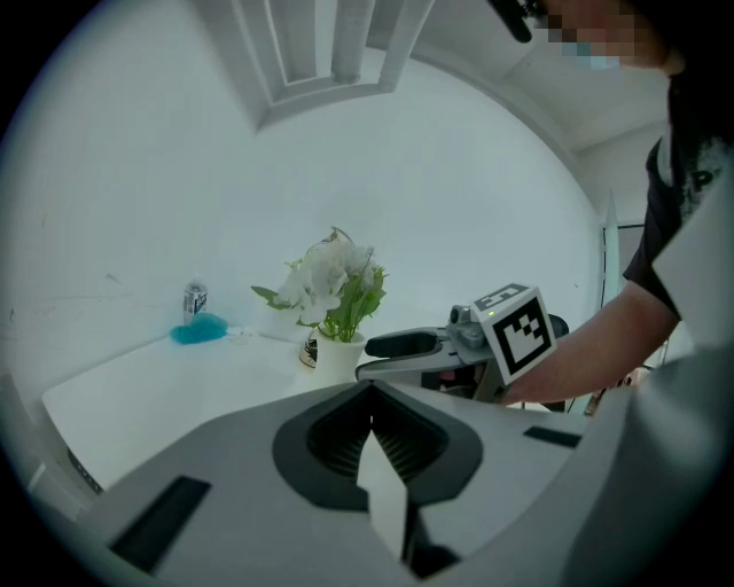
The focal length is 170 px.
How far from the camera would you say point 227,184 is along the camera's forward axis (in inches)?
19.05

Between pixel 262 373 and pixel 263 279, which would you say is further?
pixel 263 279

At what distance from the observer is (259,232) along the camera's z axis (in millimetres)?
550

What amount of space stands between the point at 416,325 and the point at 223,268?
0.77 meters

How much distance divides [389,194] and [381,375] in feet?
2.12

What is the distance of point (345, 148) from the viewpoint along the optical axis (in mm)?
567

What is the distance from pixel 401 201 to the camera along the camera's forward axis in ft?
2.02

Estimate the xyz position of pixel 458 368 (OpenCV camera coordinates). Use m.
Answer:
(0.087, 0.072, 0.148)

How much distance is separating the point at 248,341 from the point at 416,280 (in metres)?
0.65

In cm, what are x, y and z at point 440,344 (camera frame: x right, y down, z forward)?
(8.3, 5.7, 18.3)

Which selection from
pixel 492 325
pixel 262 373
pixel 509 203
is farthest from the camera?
pixel 509 203

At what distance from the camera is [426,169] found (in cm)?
61.8

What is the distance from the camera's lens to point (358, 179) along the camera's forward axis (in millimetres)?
585

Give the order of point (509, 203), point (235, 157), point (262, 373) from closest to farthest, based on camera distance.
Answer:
point (262, 373), point (235, 157), point (509, 203)

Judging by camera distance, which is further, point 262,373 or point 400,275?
point 400,275

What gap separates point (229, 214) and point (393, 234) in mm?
632

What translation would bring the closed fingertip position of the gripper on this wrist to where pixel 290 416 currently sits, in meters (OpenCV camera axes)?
(-0.040, -0.003, -0.051)

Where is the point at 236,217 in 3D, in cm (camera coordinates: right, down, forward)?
(-49.1, -28.9, 52.9)

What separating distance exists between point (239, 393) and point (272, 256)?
449 millimetres

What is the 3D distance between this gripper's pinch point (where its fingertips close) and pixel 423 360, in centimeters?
6.9

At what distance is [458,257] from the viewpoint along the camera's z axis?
0.67m

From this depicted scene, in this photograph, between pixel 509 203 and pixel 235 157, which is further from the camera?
pixel 509 203

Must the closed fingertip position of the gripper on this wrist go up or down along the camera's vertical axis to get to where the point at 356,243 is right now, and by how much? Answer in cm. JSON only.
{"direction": "up", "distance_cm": 23.4}

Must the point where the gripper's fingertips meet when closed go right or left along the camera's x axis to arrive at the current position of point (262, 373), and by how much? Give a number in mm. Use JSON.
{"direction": "left", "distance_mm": 277}

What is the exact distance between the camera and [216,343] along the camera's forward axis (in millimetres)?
425

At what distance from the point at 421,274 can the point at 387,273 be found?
138 mm

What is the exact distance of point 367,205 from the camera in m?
0.60
